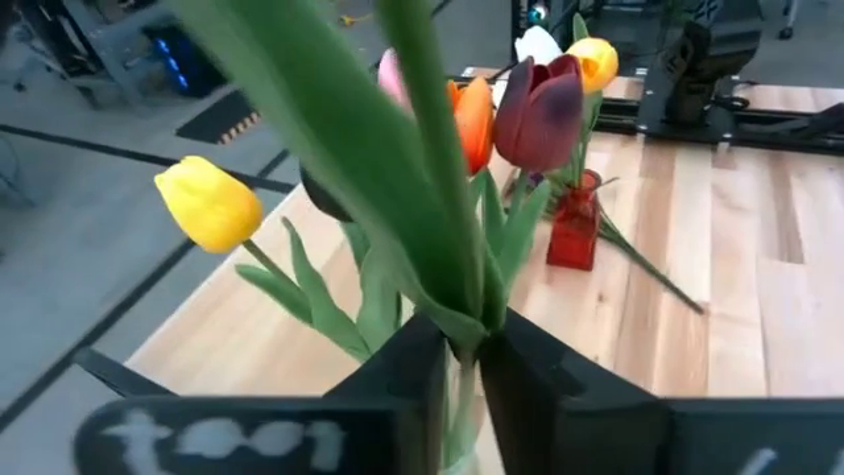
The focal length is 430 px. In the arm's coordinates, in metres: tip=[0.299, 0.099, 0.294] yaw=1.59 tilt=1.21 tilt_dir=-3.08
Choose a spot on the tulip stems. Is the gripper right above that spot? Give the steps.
Tulip stems: at (463, 284)
Going straight down, the gripper lands at: (464, 316)
Error right in the image: about 0.000 m
Error up in the image: about -0.008 m (measured in the arm's xy plane; from this camera angle, the point appears above the landing spot)
Image right, in the arm's axes = (cos(yaw), sin(yaw)) = (cos(1.59), sin(1.59)) = (-0.019, 1.000)
Image up, in the arm's axes = (-sin(yaw), cos(yaw)) = (-1.000, -0.019)
Move = error right * image right + error up * image up = 0.000 * (-0.019, 1.000) + (-0.008) * (-1.000, -0.019) = (0.008, 0.000) m
Goal = tip + move = (0.299, 0.099) + (0.008, 0.000) = (0.307, 0.099) m
Distance to move = sqrt(0.008^2 + 0.000^2) = 0.008 m
Lined up (within 0.02 m)? 0.008 < 0.02, so yes
